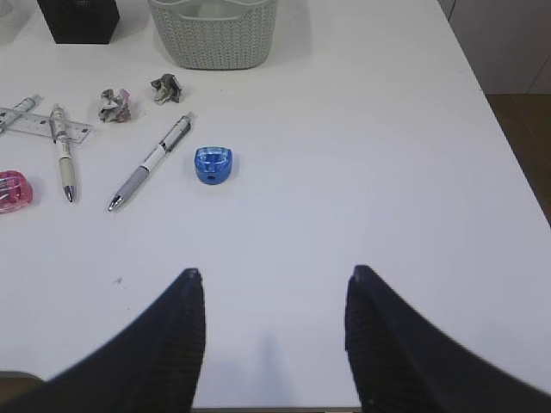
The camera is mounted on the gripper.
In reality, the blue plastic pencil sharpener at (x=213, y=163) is 36 millimetres wide.
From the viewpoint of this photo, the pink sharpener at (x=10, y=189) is 398 millimetres away.
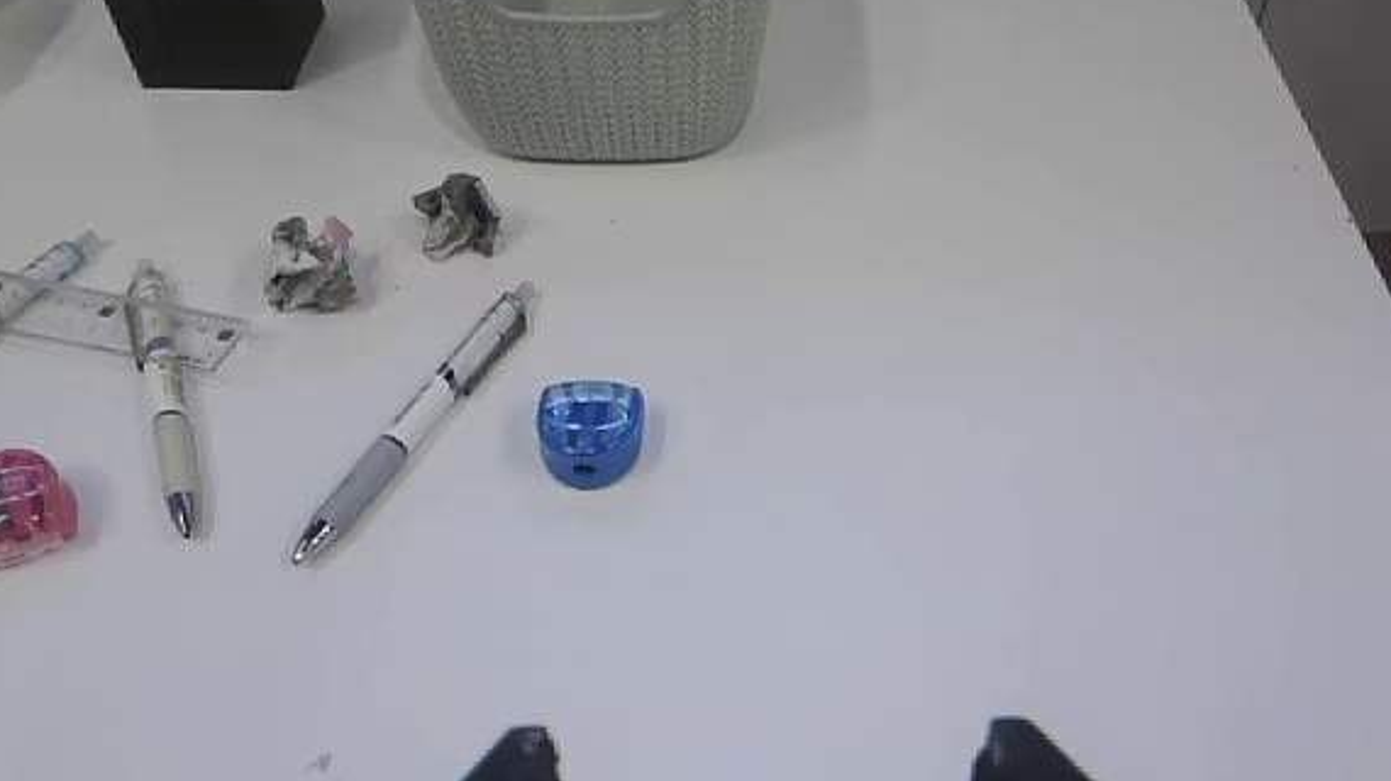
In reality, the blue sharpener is 36 millimetres wide.
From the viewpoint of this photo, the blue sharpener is 415 millimetres away.
